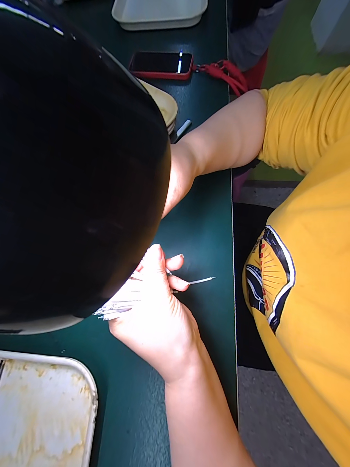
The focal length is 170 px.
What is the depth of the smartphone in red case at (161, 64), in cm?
36.8
